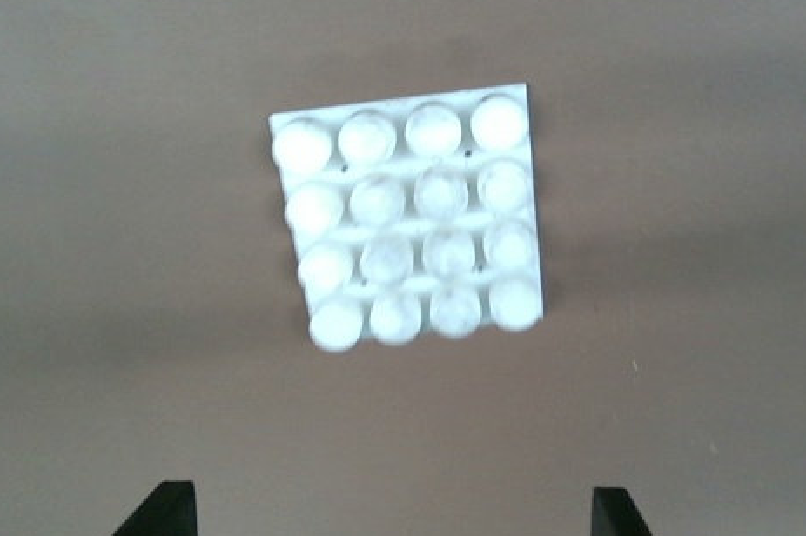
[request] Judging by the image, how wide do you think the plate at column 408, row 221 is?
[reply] 5.1in
